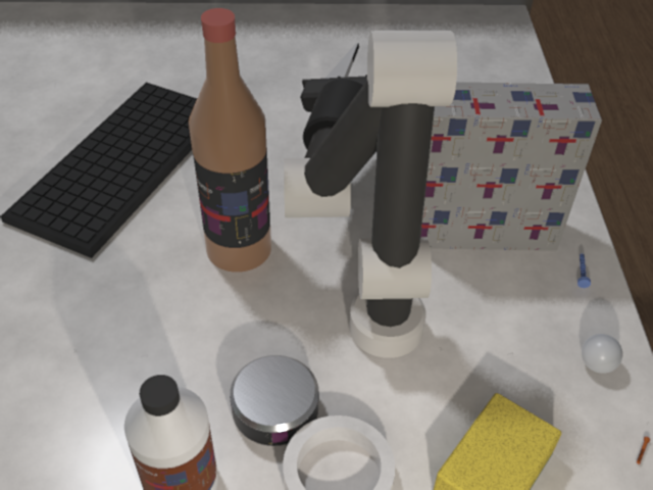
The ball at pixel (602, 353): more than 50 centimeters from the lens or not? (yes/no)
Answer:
Yes
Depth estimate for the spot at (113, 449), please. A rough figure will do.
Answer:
74 centimeters
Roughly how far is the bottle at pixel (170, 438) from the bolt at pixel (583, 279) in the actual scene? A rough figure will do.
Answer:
50 centimeters
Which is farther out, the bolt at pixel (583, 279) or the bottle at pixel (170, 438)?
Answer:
The bolt
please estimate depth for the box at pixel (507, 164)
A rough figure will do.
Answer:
83 centimeters
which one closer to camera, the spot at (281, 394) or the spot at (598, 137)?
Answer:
The spot at (281, 394)
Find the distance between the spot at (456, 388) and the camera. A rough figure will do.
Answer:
80 centimeters
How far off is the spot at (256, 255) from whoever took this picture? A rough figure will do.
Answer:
89 centimeters
